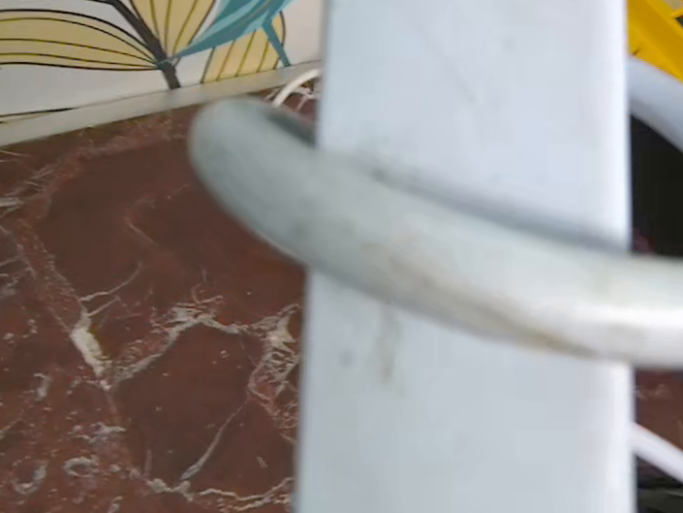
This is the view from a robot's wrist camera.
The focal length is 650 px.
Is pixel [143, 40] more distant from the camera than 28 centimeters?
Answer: yes
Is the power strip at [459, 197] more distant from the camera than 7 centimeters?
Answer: no
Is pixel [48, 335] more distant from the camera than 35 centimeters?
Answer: yes
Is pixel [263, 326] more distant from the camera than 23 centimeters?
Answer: yes
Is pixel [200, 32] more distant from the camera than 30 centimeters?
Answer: yes
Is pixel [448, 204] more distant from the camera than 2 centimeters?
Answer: yes
